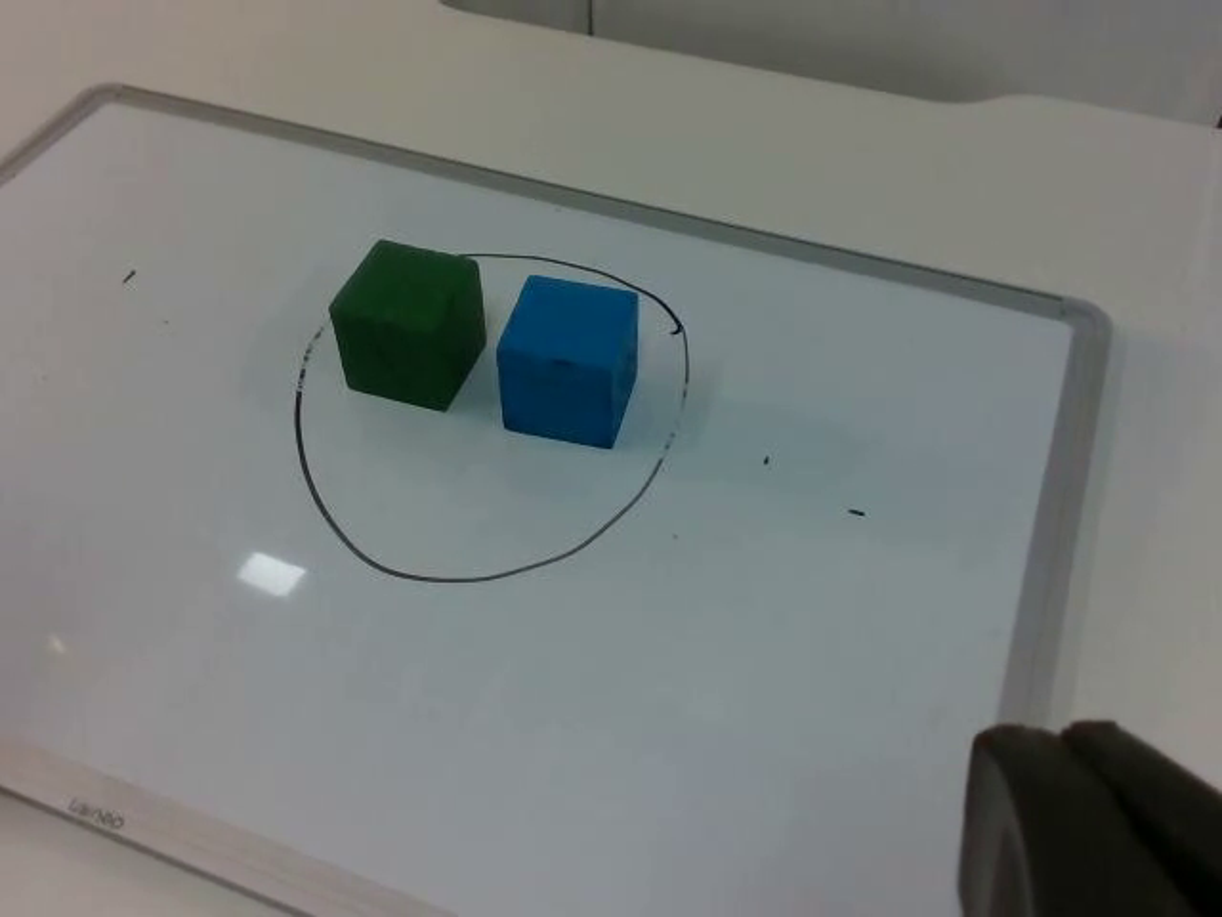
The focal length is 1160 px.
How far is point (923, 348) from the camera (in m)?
0.549
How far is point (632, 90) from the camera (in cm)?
70.3
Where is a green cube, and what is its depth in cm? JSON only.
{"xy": [405, 321], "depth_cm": 48.0}
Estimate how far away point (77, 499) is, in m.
0.480
